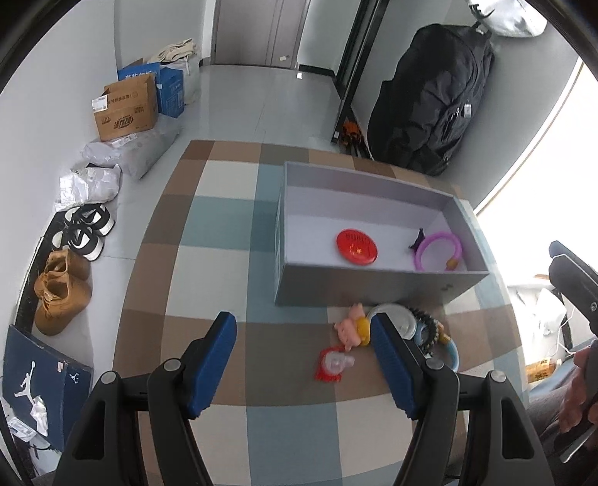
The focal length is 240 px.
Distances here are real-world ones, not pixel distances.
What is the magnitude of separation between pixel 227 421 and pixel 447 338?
7.76 inches

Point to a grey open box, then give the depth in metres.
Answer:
(341, 282), 0.150 metres

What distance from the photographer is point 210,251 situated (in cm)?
19.3

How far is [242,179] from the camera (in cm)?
25.2

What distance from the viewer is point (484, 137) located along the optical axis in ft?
1.189

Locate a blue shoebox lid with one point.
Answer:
(36,385)

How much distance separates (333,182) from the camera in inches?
8.03

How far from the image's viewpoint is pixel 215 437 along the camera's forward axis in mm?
111

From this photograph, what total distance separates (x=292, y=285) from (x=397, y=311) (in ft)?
0.310

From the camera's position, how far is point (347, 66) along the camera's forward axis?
1.602 m

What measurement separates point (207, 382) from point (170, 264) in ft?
0.449

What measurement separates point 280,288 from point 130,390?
4.38 inches

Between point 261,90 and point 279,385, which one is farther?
point 261,90

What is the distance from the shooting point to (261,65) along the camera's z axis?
1.867 meters

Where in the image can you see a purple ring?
(437,251)

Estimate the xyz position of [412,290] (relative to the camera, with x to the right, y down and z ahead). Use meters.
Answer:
(0.089, 0.037, 0.169)

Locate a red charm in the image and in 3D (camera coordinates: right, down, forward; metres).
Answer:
[333,364], at (0.023, 0.082, 0.144)

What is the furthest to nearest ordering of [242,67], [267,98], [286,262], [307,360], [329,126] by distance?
[242,67]
[267,98]
[329,126]
[307,360]
[286,262]

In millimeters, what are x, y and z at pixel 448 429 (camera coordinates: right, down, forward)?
(40, 49, 39)

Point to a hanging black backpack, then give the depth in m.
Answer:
(426, 99), 0.374 m

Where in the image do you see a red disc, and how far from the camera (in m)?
(357, 246), 0.219 m

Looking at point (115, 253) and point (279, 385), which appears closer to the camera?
point (279, 385)

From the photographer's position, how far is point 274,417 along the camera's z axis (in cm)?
12.8
